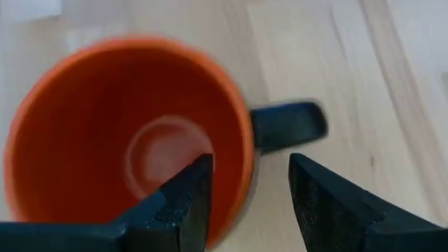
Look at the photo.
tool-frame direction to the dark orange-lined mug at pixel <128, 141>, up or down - down
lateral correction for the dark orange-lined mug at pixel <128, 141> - left
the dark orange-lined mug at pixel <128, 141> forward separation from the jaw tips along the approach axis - 6 centimeters
